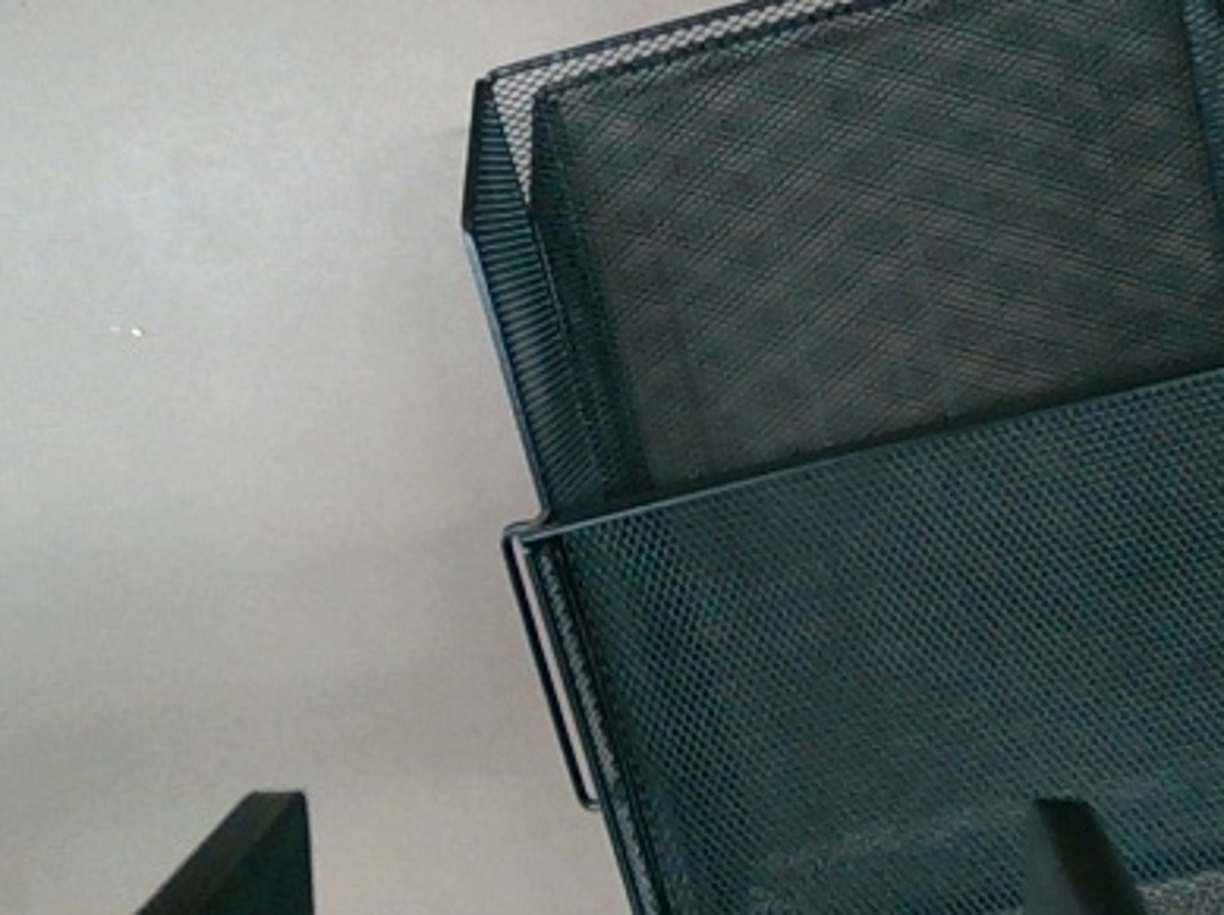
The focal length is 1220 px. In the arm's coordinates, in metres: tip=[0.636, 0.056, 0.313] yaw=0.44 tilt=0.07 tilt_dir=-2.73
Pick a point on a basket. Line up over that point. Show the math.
Basket: at (1118, 394)
Where the gripper would land: (779, 446)
Error right in the picture ≈ 0.095 m
Error up in the picture ≈ 0.038 m
Picture right, in the arm's axes = (cos(yaw), sin(yaw)) = (cos(0.44), sin(0.44)) = (0.905, 0.426)
Picture up, in the arm's axes = (-sin(yaw), cos(yaw)) = (-0.426, 0.905)
Move = error right × picture right + error up × picture up = 0.095 × (0.905, 0.426) + 0.038 × (-0.426, 0.905) = (0.070, 0.075) m
New position = tip + move = (0.636, 0.056) + (0.070, 0.075) = (0.706, 0.131) m
Distance to move = √(0.070² + 0.075²) = 0.103 m
Lined up before the move (within 0.02 m)? 0.103 ≥ 0.02, so no
